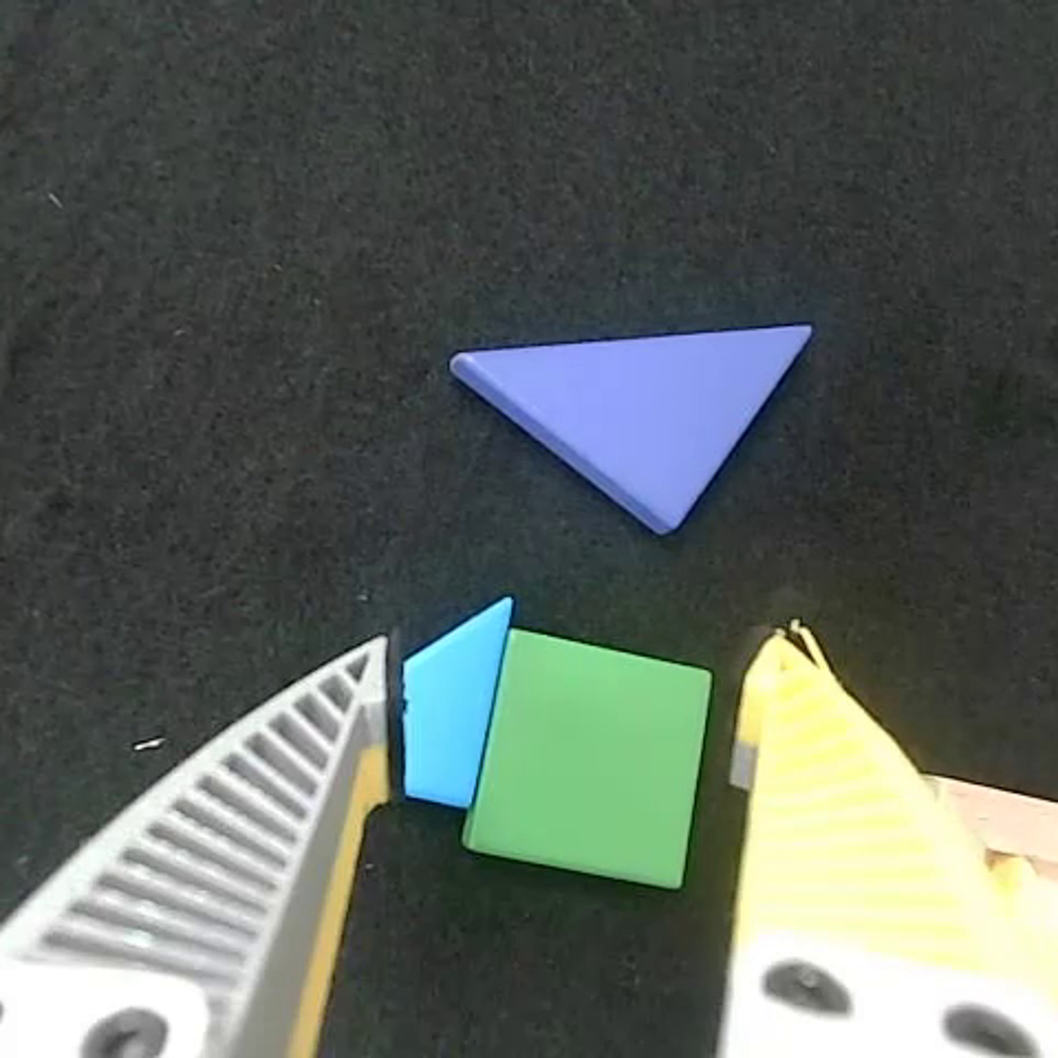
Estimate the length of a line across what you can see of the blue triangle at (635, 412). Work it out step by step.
Real size ~ 3.1 cm
Edge pixels: (630, 341), (645, 523)
Apparent size = sqrt((645 - 630)**2 + (523 - 341)**2) = 183 px
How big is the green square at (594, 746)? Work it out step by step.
Real size ~ 3.4 cm
Edge pixels: (570, 867), (614, 651)
Apparent size = sqrt((614 - 570)**2 + (867 - 651)**2) = 220 px
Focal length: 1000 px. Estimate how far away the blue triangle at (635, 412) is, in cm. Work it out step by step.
Distance = focal length * real size / apparent size = 1000 * 3.1 / 183 = 16.9 cm
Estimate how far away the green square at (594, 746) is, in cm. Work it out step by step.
Distance = focal length * real size / apparent size = 1000 * 3.4 / 220 = 15.5 cm
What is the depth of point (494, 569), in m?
0.17
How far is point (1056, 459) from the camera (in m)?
0.19
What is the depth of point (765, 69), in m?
0.19
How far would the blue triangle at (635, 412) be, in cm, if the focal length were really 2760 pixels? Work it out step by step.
Distance = focal length * real size / apparent size = 2760 * 3.1 / 183 = 46.8 cm
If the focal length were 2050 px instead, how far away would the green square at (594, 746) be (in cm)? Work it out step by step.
Distance = focal length * real size / apparent size = 2050 * 3.4 / 220 = 31.7 cm
